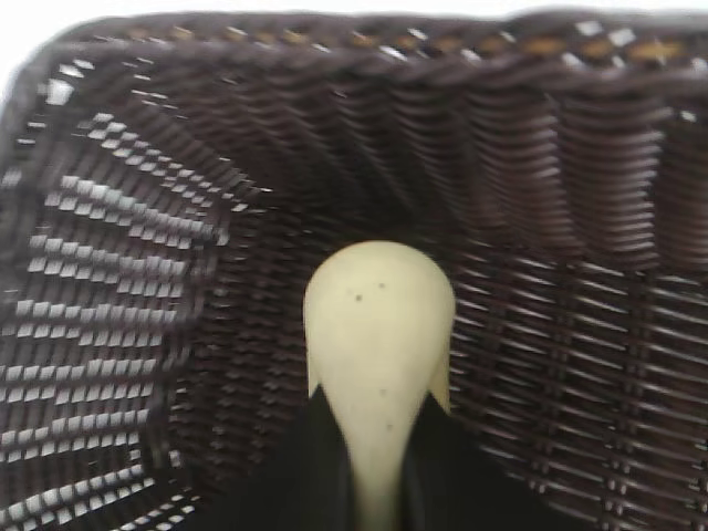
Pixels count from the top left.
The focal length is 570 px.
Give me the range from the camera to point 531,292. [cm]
20.5

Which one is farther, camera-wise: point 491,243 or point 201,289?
point 201,289

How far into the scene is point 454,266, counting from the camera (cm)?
21.7

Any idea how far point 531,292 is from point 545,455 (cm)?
5.5

